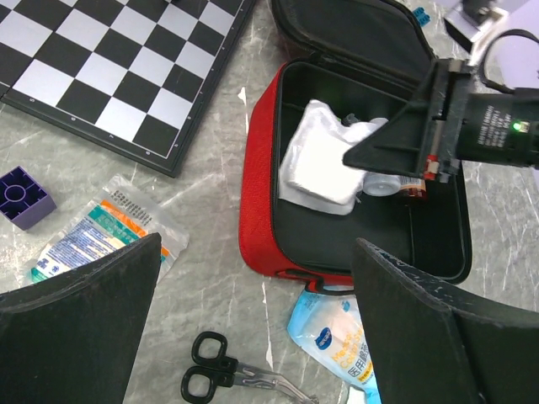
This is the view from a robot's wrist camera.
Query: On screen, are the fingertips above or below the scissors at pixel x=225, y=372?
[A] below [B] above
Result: [B]
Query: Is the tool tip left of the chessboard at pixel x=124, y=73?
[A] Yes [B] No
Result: [B]
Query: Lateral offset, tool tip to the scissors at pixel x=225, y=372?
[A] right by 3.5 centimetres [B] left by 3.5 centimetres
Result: [B]
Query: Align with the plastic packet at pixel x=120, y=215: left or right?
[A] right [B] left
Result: [B]
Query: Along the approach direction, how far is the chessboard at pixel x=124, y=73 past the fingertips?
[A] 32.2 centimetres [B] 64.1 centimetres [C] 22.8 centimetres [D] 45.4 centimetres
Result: [C]
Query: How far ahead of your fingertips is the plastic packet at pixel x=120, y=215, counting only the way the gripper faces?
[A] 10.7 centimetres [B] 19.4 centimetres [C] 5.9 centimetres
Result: [A]
